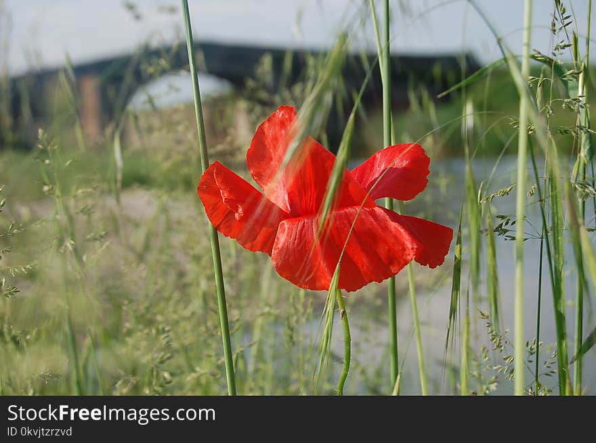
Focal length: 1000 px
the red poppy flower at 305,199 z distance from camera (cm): 33.6
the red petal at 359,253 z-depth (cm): 31.9
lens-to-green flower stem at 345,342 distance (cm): 32.2
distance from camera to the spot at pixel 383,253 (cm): 31.8
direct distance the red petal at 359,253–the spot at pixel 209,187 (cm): 5.5
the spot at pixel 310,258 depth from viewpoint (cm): 31.8
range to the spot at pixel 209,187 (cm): 33.0
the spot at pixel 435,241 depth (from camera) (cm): 33.2
